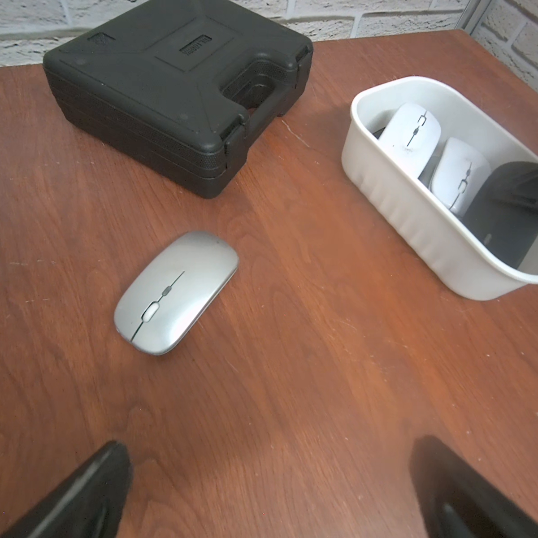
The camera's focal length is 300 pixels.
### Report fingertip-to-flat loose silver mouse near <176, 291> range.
approximately 16 centimeters

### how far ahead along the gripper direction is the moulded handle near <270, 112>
approximately 30 centimeters

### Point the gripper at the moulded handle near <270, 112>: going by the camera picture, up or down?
up

